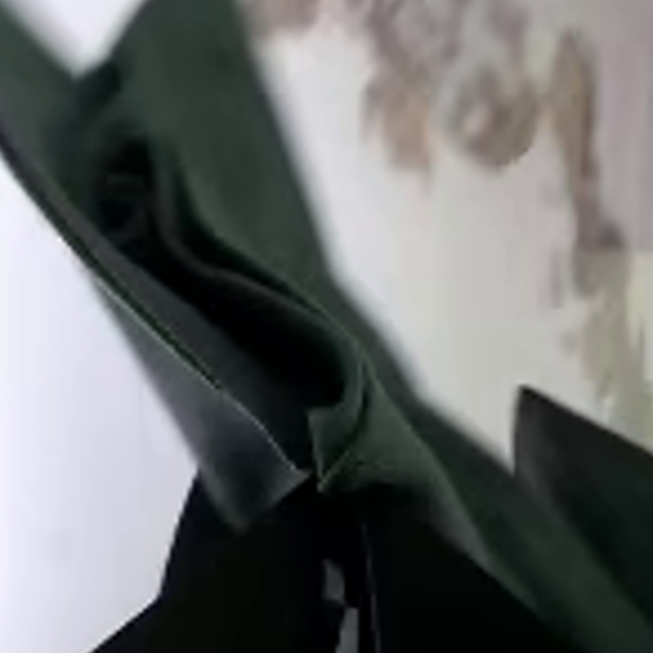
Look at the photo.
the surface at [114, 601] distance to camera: 32 cm.
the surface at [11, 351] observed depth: 29 cm.
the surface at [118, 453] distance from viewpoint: 31 cm.
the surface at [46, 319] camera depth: 29 cm.
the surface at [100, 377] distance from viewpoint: 31 cm.
